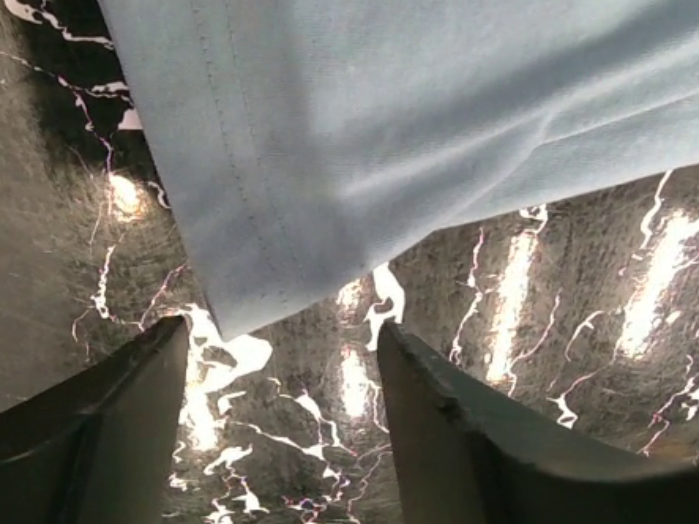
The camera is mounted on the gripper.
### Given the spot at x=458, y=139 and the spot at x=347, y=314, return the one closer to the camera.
spot at x=458, y=139

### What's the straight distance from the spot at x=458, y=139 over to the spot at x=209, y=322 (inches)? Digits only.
3.7

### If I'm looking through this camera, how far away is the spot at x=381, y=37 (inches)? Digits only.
5.2

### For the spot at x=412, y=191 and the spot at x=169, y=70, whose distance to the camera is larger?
spot at x=412, y=191

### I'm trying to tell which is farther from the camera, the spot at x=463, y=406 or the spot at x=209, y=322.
spot at x=209, y=322

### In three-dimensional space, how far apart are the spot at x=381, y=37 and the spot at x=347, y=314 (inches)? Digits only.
3.8

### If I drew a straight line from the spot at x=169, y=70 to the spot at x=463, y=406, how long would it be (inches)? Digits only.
3.5

